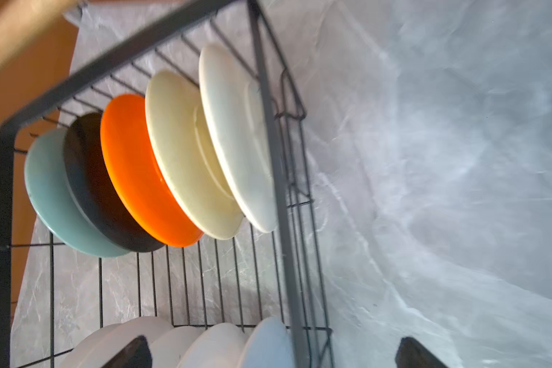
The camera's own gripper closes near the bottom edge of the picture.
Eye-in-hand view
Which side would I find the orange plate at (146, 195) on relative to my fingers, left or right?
The answer is left.

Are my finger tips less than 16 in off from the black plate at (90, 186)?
Yes.

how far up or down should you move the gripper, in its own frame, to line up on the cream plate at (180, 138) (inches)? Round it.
It's 2 in up.

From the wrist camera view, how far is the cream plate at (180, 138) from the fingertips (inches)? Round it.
About 6 in from the cream plate at (180, 138).

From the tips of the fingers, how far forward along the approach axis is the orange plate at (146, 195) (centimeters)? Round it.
12 cm from the fingertips.

